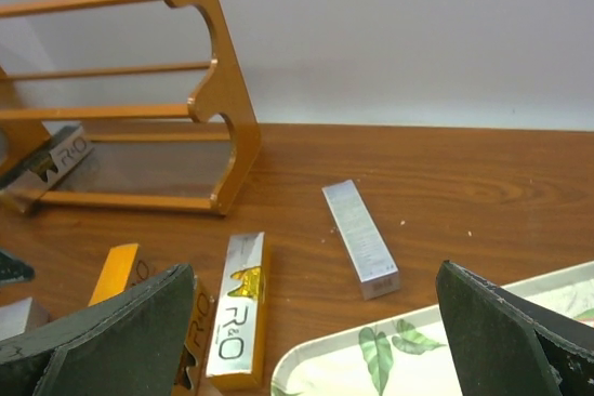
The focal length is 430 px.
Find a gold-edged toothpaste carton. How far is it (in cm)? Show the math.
Location: (238, 339)
Opposite edges: (216, 309), (266, 313)
Apparent size = √((266 - 216)² + (313 - 309)²) = 50 px
True size ≈ 5.5 cm
Distance from the camera = focal length × true size / apparent size = 430 × 5.5 / 50 = 47.3 cm
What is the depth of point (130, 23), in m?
0.780
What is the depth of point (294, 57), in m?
0.725
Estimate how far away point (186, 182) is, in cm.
69.2
